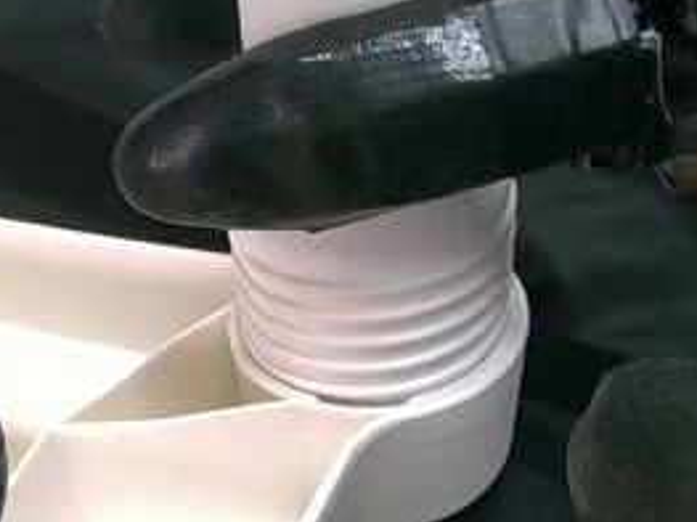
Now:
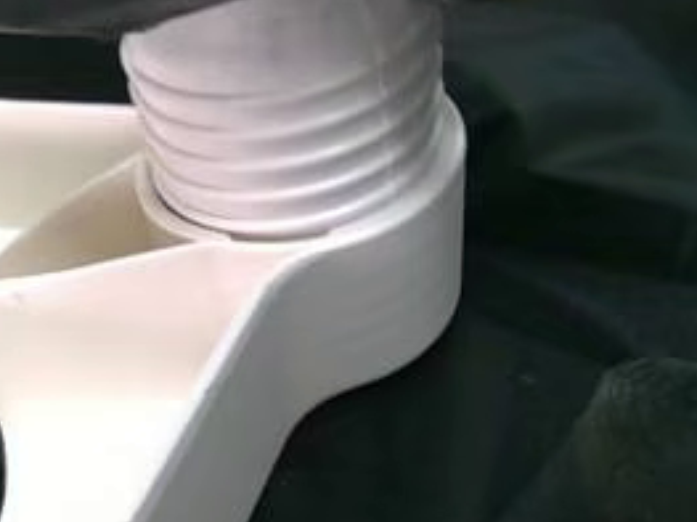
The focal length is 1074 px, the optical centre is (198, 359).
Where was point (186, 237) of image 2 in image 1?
[276, 393]
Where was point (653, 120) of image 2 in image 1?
[688, 291]
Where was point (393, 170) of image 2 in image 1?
[468, 349]
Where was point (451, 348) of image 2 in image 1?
[498, 494]
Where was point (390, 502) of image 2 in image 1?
out of view
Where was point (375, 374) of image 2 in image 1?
[432, 520]
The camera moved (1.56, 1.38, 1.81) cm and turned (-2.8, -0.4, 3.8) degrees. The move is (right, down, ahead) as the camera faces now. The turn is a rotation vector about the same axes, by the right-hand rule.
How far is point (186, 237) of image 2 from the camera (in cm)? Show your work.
Same point in image 1: (276, 393)
Lens distortion: small
Without the rotation = (276, 393) rotated by (2.8, 0.4, -3.8) degrees = (284, 335)
Shift in x = 284 - 186 = 98 px
Pixels from centre = 284 - 198 = 86 px
Depth = (focal length · move right - pixels from centre · move ahead) / shift = (1074 · 1.56 - 86 · 1.81) / 98 = (1675.44 - 155.66) / 98 = 1519.78 / 98 = 15.5 cm
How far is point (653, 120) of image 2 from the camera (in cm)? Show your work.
Same point in image 1: (688, 291)
Lens distortion: small
Without the rotation = (688, 291) rotated by (2.8, 0.4, -3.8) degrees = (692, 205)
Shift in y = 205 - 120 = 85 px
Pixels from centre = 205 - 359 = -154 px
Depth = (focal length · move down - pixels from centre · move ahead) / shift = (1074 · 1.38 - (-154) · 1.81) / 85 = (1482.12 - (-278.74)) / 85 = 1760.86 / 85 = 20.7 cm
